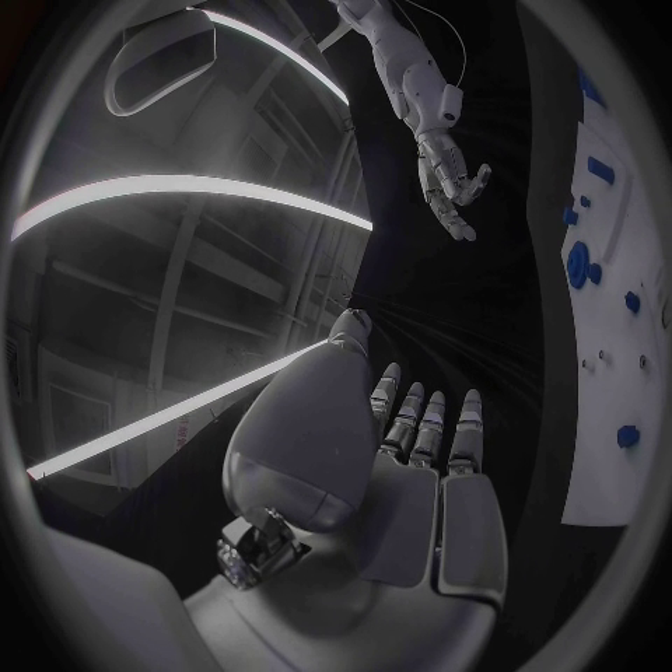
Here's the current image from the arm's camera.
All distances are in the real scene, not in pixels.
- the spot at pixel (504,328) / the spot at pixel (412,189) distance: 93 centimetres
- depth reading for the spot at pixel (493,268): 88 centimetres
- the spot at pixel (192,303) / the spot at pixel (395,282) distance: 204 centimetres
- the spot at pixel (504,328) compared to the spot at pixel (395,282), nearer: the spot at pixel (504,328)
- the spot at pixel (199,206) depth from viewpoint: 131 centimetres
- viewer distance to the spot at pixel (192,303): 172 centimetres
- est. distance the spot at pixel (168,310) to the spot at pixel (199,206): 80 centimetres
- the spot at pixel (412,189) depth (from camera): 113 centimetres
